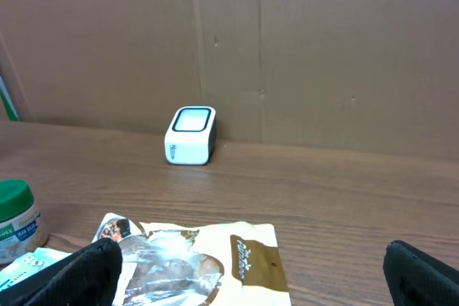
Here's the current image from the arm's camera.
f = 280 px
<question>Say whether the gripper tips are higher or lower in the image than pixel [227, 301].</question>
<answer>higher</answer>
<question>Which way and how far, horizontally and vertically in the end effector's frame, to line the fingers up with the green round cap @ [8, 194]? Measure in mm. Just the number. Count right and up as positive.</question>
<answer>-291, -107</answer>
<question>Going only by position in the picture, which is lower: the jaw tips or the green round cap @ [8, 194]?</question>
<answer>the jaw tips</answer>
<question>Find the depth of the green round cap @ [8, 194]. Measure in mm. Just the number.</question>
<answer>321</answer>
